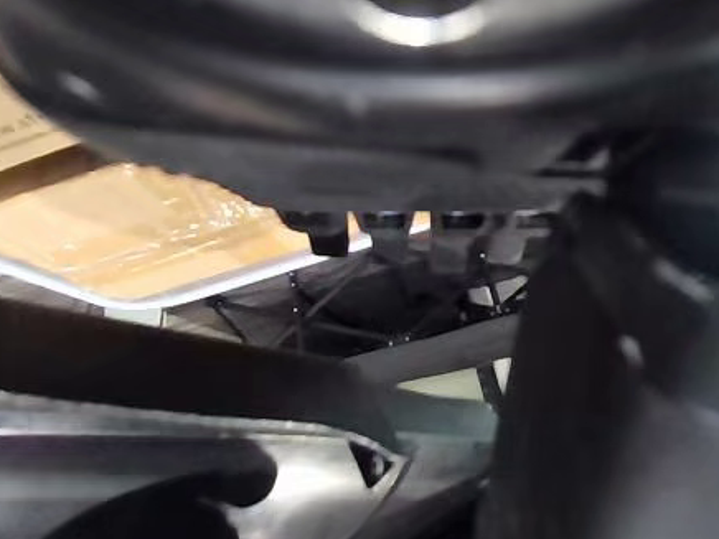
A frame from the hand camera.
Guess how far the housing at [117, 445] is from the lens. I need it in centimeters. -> about 7.6 cm
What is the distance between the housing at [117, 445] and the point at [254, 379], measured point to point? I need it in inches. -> about 0.8 in
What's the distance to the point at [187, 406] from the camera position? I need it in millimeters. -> about 73 mm
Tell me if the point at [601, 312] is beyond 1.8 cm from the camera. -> yes
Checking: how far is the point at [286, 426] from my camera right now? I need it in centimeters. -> about 7.9 cm
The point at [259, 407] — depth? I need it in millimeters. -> about 77 mm
